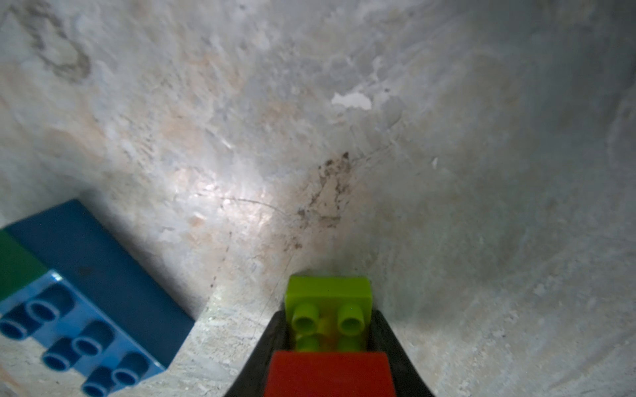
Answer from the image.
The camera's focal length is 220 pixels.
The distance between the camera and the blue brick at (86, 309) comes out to 7.1 cm.
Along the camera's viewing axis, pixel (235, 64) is 6.1 cm out.
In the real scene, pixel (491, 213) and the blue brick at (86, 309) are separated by 13.7 cm, point to point.
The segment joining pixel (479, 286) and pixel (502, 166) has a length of 4.6 cm.
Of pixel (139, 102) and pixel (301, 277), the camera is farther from pixel (301, 277).
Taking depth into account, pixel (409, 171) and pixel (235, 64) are 6.0 cm apart.
